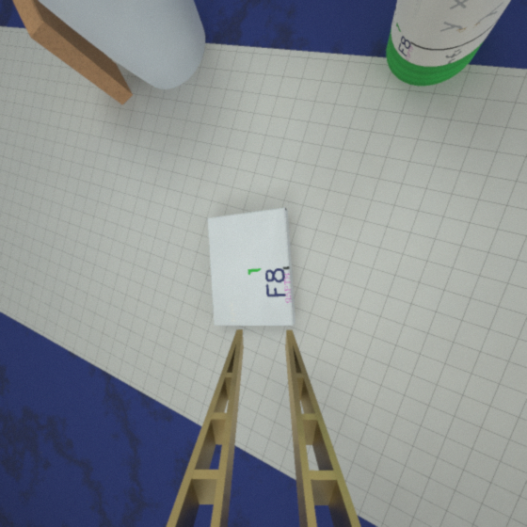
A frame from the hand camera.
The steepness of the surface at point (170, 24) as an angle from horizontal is 83°.
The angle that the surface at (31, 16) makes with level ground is 0°.
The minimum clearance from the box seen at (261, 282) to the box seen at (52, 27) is 5.0 inches.
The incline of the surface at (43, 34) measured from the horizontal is 90°.
